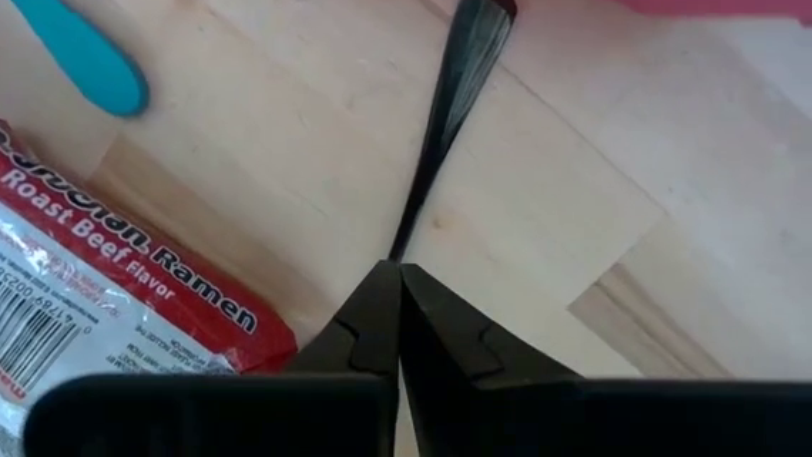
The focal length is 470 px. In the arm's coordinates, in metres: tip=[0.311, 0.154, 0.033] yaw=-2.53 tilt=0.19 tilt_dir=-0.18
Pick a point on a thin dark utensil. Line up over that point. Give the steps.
Thin dark utensil: at (487, 9)
Spot straight below the gripper: (407, 227)
Gap right in the picture ≈ 0.022 m
Gap up in the picture ≈ 0.068 m
Picture right, in the arm's axes = (cos(yaw), sin(yaw)) = (cos(-2.53), sin(-2.53)) = (-0.819, -0.574)
Picture up, in the arm's axes = (-sin(yaw), cos(yaw)) = (0.574, -0.819)
Move = gap right · picture right + gap up · picture up = 0.022 · (-0.819, -0.574) + 0.068 · (0.574, -0.819) = (0.021, -0.068) m
Target = tip + move = (0.311, 0.154) + (0.021, -0.068) = (0.332, 0.086) m
Length of the move = √(0.021² + (-0.068)²) = 0.071 m
Lined up before the move (within 0.02 m)? 0.071 ≥ 0.02, so no
